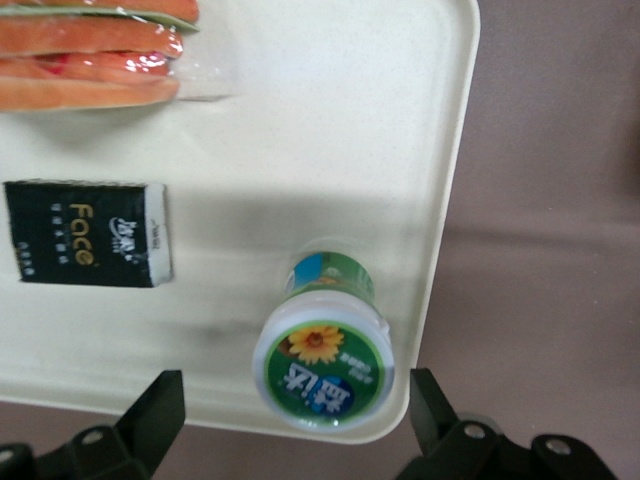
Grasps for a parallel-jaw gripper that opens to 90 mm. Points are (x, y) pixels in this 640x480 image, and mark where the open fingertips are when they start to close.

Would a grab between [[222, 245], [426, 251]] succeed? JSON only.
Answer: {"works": false, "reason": "slips"}

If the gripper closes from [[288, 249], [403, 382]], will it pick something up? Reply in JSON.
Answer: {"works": true}

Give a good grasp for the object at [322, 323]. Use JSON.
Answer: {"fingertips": [[240, 331], [409, 341]]}

